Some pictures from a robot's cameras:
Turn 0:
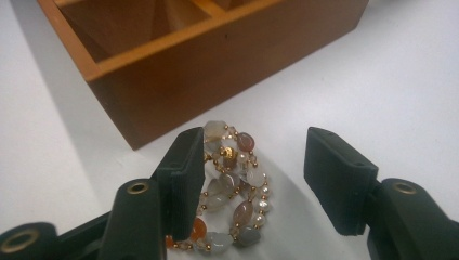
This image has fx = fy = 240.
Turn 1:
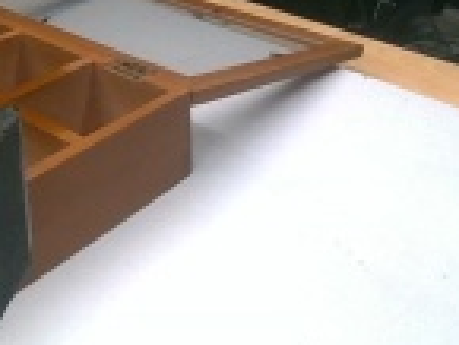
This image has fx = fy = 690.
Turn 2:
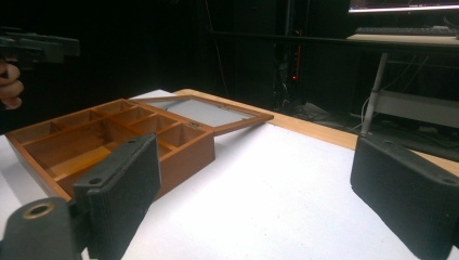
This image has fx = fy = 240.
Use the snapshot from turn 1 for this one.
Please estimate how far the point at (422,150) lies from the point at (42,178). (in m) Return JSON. {"answer_m": 0.220}
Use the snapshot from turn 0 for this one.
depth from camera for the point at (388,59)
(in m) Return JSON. {"answer_m": 0.175}
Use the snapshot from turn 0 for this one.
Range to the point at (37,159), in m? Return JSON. {"answer_m": 0.123}
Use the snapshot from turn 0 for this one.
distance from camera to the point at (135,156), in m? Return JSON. {"answer_m": 0.125}
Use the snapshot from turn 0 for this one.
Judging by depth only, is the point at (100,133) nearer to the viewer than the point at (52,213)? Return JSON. {"answer": false}
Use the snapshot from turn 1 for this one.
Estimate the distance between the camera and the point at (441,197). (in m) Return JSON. {"answer_m": 0.361}
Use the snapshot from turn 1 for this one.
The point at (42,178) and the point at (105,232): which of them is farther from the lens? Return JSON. {"answer": "point at (105,232)"}
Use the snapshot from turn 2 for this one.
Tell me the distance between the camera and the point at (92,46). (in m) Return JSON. {"answer_m": 1.077}
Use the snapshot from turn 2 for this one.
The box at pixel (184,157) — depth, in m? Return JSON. {"answer_m": 0.319}
